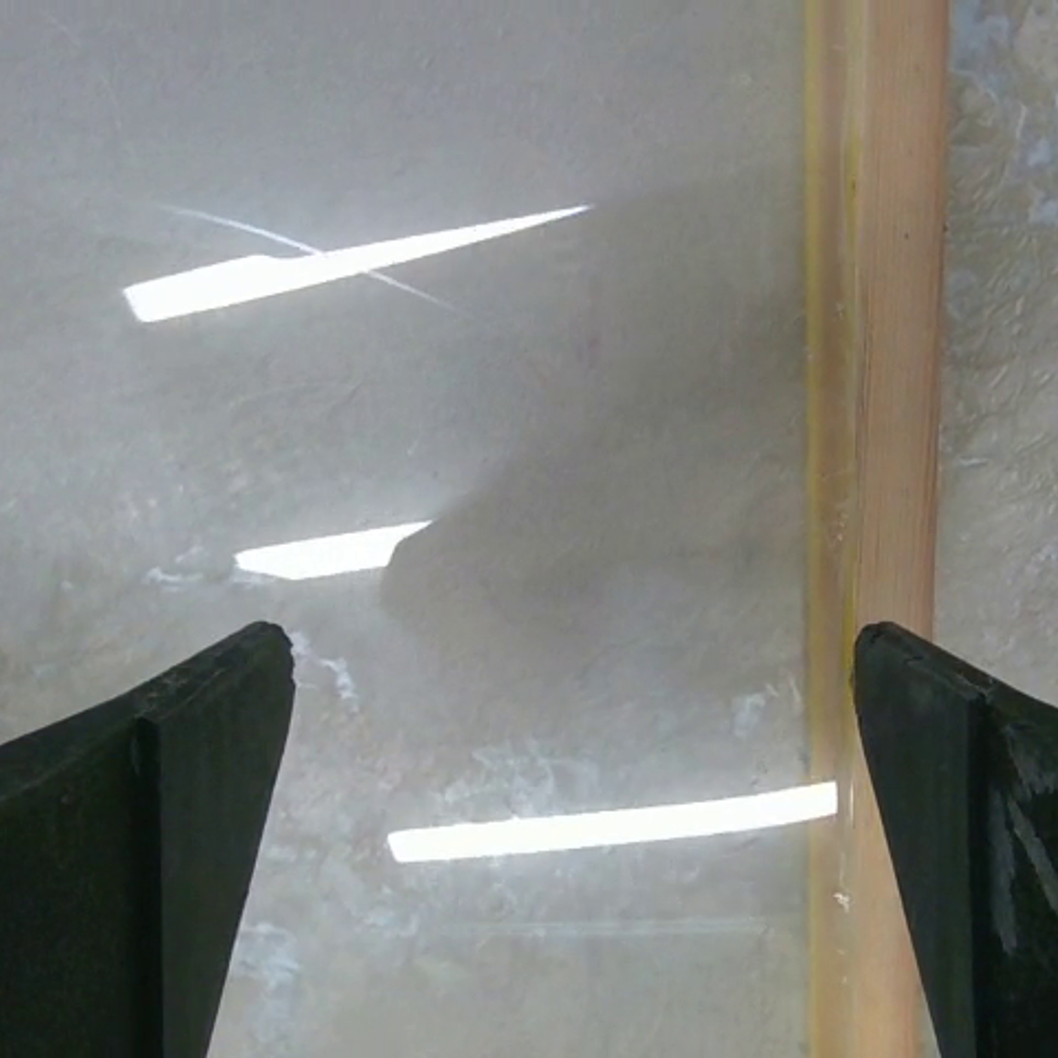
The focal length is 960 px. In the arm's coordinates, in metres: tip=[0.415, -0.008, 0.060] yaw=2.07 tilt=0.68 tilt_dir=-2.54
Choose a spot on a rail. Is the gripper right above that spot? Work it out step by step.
Rail: pixel (876, 331)
Going straight down, the gripper lands at: (594, 566)
Offset right in the image ≈ 0.053 m
Offset up in the image ≈ 0.047 m
Image right, in the arm's axes = (cos(yaw), sin(yaw)) = (cos(2.07), sin(2.07)) = (-0.479, 0.878)
Image up, in the arm's axes = (-sin(yaw), cos(yaw)) = (-0.878, -0.479)
Move = offset right × image right + offset up × image up = 0.053 × (-0.479, 0.878) + 0.047 × (-0.878, -0.479) = (-0.067, 0.024) m
Target = tip + move = (0.415, -0.008) + (-0.067, 0.024) = (0.348, 0.016) m
Distance to move = √((-0.067)² + 0.024²) = 0.071 m
Lined up (within 0.02 m)? 0.071 ≥ 0.02, so no
